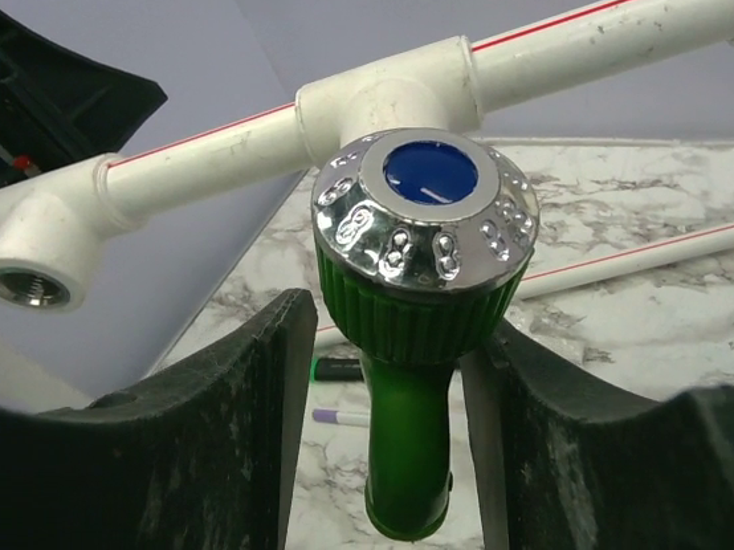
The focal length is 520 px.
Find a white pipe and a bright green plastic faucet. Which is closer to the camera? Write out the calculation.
White pipe: at (688, 12), depth ≈ 16.1 cm
Bright green plastic faucet: at (427, 215), depth ≈ 8.2 cm
Depths: 8.2 < 16.1
Closer to the camera: bright green plastic faucet
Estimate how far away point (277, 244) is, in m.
0.79
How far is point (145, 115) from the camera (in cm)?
27.7
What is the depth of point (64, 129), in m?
0.22
